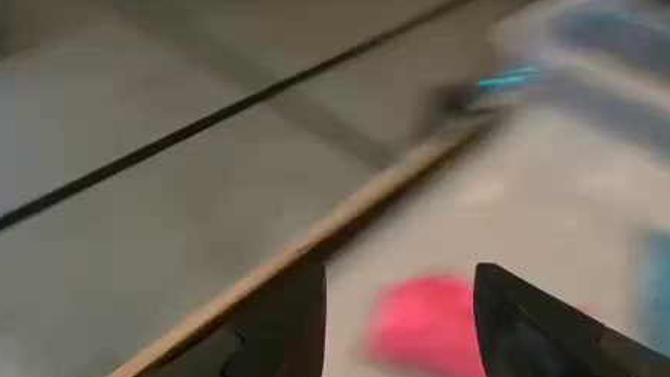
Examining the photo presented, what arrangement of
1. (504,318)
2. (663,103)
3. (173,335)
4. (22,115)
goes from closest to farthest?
(504,318)
(173,335)
(663,103)
(22,115)

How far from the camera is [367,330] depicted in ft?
1.395

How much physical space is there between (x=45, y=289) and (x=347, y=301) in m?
1.362

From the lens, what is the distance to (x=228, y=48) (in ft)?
8.209

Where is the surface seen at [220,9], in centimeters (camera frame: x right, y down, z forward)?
(-63.2, -98.9, 280.2)

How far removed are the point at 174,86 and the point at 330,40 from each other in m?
0.825

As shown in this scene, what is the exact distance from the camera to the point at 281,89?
225.9 cm

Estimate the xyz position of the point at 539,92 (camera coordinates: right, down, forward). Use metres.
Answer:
(0.230, -0.108, 0.547)

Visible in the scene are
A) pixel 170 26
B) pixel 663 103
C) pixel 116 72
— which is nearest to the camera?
pixel 663 103

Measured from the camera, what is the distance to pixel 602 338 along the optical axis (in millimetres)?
69

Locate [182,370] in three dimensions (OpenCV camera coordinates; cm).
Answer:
(-1.9, 2.2, 6.1)

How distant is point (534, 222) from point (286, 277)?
271mm

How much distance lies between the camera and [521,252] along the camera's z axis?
0.490 m

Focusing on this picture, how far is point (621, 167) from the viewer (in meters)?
0.569

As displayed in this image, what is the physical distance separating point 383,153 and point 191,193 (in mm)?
733

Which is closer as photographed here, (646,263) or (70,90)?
(646,263)

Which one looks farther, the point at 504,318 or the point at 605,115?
the point at 605,115

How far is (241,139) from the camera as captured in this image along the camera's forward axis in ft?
6.516

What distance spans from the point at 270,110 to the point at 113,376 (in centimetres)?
181.8

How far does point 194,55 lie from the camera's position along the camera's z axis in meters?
2.443

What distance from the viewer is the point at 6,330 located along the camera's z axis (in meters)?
1.385

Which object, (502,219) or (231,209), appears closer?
(502,219)

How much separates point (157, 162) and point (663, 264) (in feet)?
5.682
